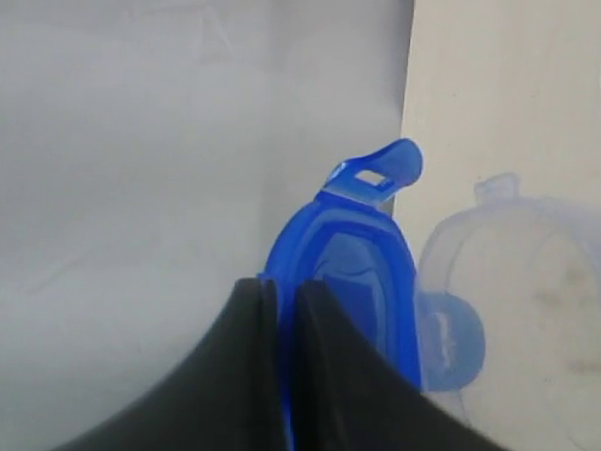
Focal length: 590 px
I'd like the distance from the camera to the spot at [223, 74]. About 47.0 cm.
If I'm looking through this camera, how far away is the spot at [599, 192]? About 32.9 cm.
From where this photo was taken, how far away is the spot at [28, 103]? About 42.6 cm.
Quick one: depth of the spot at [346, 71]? About 50.6 cm.
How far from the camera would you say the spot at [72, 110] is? About 43.6 cm.
